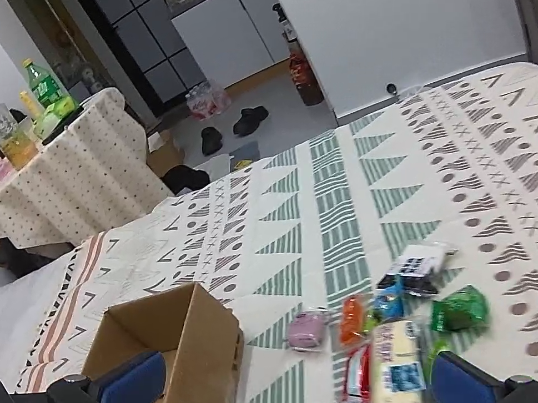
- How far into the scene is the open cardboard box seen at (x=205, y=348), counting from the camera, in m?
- 0.394 m
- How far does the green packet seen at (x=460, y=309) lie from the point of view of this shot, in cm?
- 34.6 cm
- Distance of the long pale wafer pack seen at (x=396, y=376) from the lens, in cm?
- 32.3 cm
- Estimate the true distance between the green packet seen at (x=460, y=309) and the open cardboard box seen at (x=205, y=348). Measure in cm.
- 24.4 cm
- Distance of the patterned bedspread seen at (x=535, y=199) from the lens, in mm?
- 426 mm
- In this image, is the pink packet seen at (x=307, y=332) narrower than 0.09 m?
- Yes
